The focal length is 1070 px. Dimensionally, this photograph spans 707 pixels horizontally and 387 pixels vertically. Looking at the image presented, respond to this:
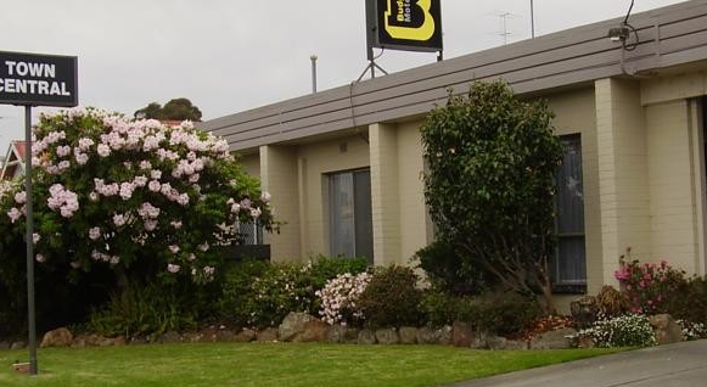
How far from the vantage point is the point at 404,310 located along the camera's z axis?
1592 cm

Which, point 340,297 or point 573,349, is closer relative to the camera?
point 573,349

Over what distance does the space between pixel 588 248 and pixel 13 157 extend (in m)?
40.5

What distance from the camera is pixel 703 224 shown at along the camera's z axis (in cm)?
1446

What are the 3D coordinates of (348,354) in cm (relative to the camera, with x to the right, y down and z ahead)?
(-7, 219, 1450)

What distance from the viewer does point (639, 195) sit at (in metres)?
14.9

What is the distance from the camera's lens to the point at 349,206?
71.5 ft

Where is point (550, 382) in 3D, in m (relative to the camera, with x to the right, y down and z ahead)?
(2.04, 1.96, 11.01)

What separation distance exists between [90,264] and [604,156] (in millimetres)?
8847

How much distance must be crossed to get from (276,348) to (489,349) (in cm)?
346

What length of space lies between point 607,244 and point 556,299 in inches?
68.8

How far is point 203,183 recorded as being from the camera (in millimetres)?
18905

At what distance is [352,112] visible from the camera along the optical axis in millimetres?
20037

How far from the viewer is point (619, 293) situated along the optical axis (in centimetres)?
1409

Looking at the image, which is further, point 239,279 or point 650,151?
point 239,279

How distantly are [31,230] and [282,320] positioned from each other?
4.75 metres

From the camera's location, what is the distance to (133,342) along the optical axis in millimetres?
18360

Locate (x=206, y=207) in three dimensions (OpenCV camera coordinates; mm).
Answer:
(-2503, 238, 18261)

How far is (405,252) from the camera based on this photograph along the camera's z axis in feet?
63.3

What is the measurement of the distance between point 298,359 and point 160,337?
4691 mm

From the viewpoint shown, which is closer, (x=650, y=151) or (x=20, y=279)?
(x=650, y=151)
